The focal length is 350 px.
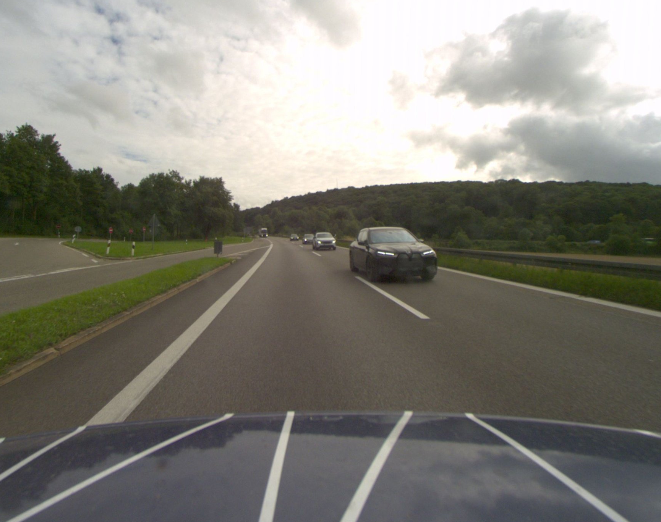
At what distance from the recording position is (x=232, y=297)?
30.3 ft

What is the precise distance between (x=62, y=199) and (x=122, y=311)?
66.6 metres

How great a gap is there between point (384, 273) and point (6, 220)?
209 feet

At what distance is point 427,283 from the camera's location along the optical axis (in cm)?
1119

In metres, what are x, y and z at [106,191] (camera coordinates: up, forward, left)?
(15.57, 72.86, 51.26)

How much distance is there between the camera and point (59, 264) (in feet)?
55.5

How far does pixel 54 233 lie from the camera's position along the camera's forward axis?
2294 inches

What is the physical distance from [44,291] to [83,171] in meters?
79.7

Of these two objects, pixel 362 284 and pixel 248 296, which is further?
pixel 362 284

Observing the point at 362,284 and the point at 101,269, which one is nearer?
the point at 362,284

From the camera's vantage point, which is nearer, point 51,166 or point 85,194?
point 51,166

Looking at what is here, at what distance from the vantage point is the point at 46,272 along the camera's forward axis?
1410 centimetres

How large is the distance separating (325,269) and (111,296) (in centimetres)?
966

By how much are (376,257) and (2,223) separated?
207ft

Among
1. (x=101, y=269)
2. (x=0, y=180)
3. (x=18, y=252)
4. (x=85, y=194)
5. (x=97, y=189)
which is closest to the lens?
(x=101, y=269)

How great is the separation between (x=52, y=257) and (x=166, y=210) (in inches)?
1991

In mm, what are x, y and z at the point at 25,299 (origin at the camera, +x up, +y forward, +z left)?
(-1056, 8484, 8180)

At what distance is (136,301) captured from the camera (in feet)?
24.3

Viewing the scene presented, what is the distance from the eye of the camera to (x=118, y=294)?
792cm

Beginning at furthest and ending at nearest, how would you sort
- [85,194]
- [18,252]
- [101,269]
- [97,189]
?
1. [97,189]
2. [85,194]
3. [18,252]
4. [101,269]

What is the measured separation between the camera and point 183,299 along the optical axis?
883cm

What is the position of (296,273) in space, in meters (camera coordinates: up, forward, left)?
(-0.52, 14.44, 1.50)

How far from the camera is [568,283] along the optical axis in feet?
30.0
